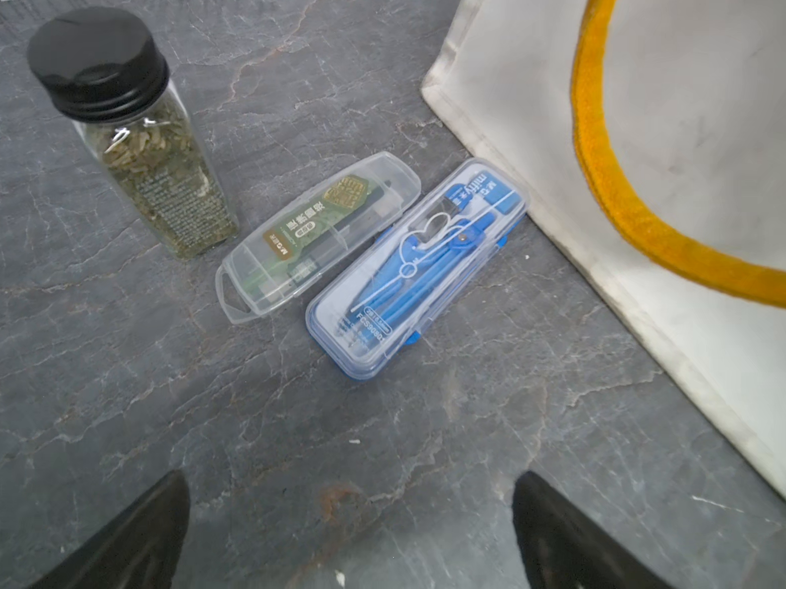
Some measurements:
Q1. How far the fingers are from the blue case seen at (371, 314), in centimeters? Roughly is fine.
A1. 9 cm in a straight line.

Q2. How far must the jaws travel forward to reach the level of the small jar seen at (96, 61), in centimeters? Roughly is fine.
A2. Around 7 cm to go.

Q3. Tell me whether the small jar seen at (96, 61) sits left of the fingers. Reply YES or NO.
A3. YES

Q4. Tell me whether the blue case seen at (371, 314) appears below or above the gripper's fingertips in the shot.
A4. In the shot, the blue case seen at (371, 314) is above the gripper's fingertips.

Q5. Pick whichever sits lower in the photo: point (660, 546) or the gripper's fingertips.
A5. Point (660, 546) is lower in the photo.

